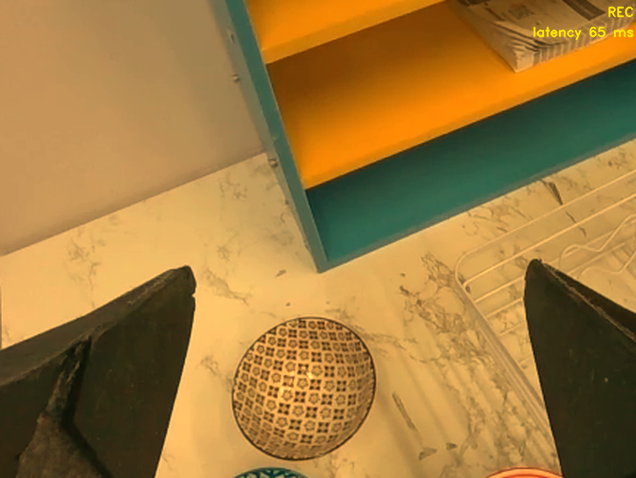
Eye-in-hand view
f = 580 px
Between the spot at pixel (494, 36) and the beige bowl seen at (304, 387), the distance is 36 cm.
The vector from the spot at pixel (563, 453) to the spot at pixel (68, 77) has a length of 56 cm.
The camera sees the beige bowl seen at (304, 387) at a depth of 52 cm.
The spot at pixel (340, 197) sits 63 cm from the camera.
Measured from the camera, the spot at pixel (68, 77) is 55 cm away.
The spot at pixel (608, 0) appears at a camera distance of 52 cm.
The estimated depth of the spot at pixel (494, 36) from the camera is 52 cm.
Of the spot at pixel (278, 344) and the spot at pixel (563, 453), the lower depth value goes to the spot at pixel (563, 453).
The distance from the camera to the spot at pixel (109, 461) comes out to 11 cm.
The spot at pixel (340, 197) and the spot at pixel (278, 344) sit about 19 cm from each other.
